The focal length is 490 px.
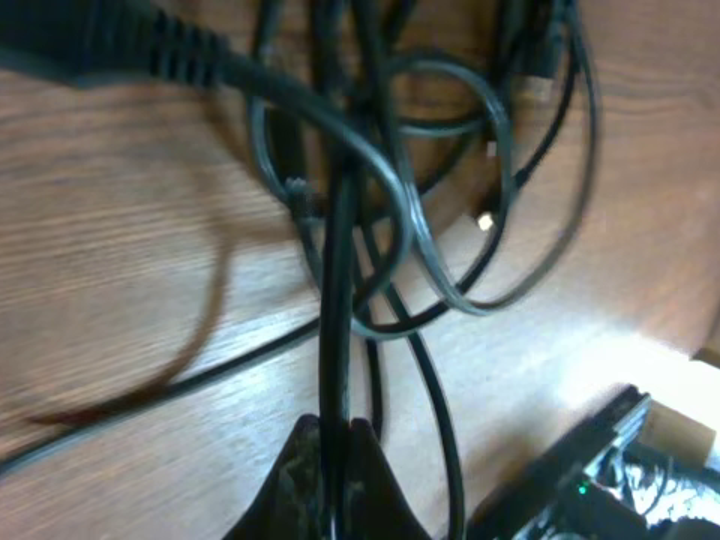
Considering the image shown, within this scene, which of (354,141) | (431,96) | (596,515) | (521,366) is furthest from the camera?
(596,515)

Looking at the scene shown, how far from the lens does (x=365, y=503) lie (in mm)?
63

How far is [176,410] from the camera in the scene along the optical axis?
17.3 cm

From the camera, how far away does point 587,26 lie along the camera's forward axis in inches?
10.41

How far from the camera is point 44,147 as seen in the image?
12.0 cm

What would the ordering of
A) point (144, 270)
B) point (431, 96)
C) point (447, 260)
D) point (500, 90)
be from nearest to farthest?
1. point (144, 270)
2. point (431, 96)
3. point (500, 90)
4. point (447, 260)

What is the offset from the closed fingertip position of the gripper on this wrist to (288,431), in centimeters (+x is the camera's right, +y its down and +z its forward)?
(-2.8, 3.8, 12.1)

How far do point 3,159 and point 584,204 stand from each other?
32.3 cm

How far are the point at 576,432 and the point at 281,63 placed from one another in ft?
1.571

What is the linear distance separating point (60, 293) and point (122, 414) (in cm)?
4.9

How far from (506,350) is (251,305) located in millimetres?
209

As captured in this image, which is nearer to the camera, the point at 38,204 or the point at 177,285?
the point at 38,204

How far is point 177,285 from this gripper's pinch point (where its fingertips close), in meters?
0.088

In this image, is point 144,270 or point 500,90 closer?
point 144,270

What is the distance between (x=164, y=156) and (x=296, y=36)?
0.189ft

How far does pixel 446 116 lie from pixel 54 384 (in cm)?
17.9

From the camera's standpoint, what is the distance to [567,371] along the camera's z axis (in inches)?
16.67

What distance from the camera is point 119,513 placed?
0.171 m

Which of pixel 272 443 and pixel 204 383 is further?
pixel 272 443

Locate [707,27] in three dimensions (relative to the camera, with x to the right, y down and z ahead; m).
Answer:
(0.261, -0.182, 0.372)

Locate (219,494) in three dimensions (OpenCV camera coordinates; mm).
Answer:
(-59, 94, 201)

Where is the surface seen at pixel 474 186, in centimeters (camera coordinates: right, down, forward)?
(5.7, -4.2, 24.6)

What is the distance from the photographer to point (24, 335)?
0.431 feet

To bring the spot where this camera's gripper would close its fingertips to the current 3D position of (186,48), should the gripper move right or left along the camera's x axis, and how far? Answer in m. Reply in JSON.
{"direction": "left", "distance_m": 0.030}

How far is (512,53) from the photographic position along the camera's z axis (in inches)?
8.66

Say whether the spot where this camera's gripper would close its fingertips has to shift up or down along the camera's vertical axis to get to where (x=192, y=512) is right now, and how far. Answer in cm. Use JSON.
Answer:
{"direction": "down", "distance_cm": 6.4}

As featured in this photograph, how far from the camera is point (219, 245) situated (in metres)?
0.163
